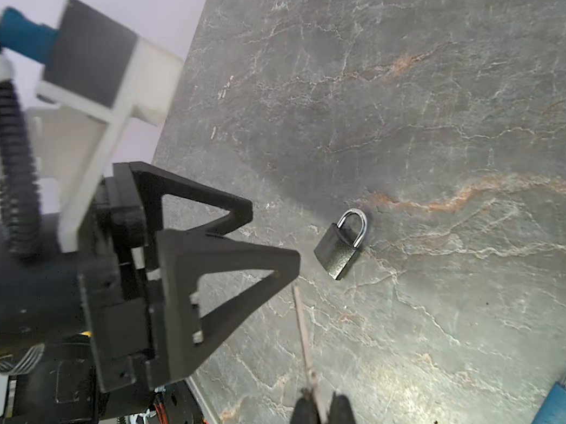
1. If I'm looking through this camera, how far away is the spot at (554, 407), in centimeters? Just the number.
16.0
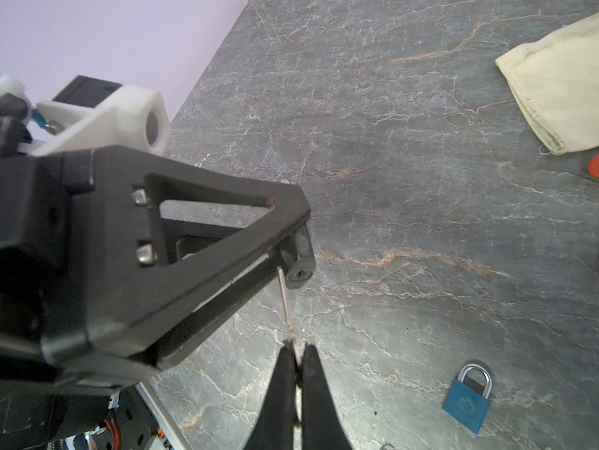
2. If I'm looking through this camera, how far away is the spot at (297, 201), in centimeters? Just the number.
11.1
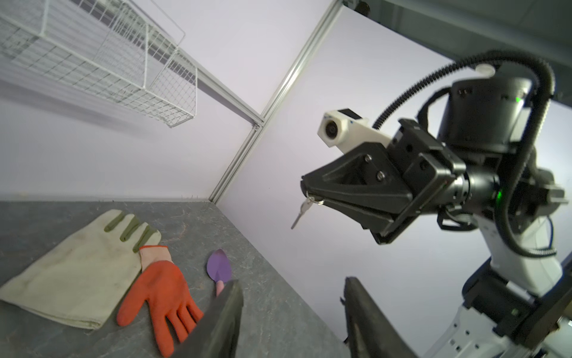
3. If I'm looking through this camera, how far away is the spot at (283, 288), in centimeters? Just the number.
66.7
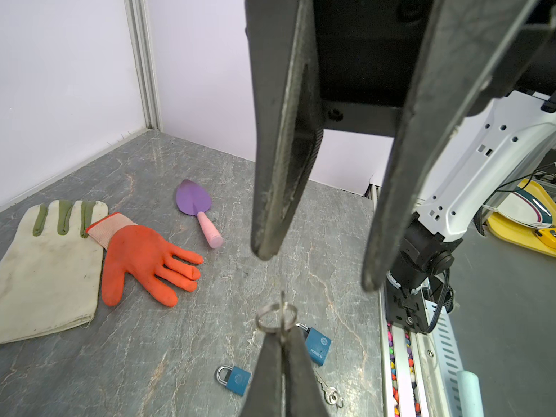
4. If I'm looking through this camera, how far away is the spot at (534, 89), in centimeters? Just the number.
27.2
